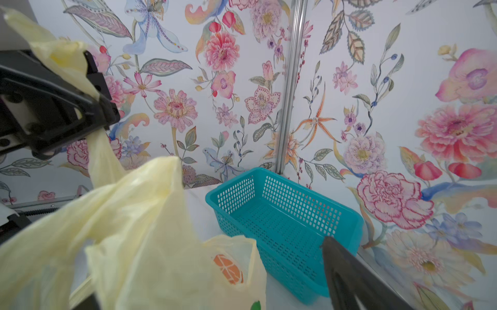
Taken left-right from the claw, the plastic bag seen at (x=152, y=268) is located 0.035 m left.
